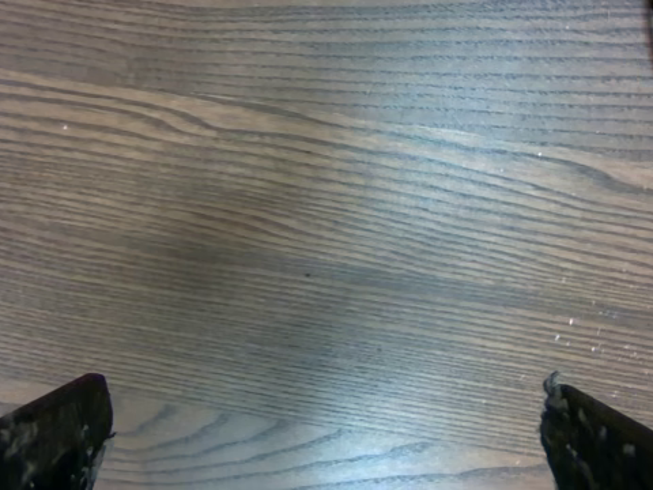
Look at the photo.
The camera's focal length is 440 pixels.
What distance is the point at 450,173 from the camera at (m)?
approximately 0.217 m
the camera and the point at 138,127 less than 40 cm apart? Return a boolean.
true
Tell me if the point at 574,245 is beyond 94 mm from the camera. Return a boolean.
true
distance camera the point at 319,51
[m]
approximately 0.210 m
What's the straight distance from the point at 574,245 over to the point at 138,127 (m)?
approximately 0.226 m
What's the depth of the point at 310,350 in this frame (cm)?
approximately 23.5 cm
